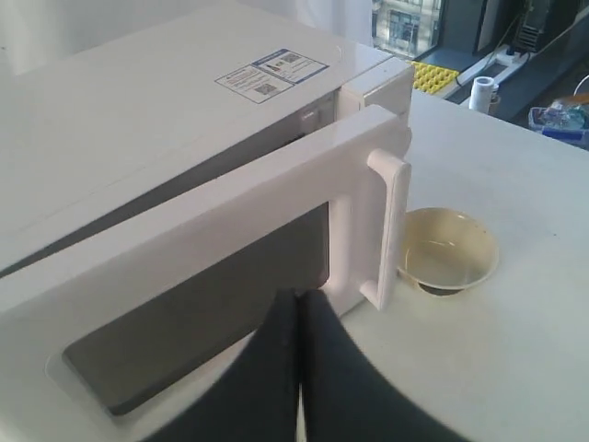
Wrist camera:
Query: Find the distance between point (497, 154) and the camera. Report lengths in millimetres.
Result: It's 765 mm away.
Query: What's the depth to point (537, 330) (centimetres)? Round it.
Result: Depth: 51 cm.
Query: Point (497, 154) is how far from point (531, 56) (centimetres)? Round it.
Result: I'd say 245 cm.
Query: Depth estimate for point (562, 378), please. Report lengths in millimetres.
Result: It's about 461 mm away.
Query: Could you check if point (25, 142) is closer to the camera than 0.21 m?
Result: no
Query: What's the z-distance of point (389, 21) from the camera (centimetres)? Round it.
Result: About 315 cm.
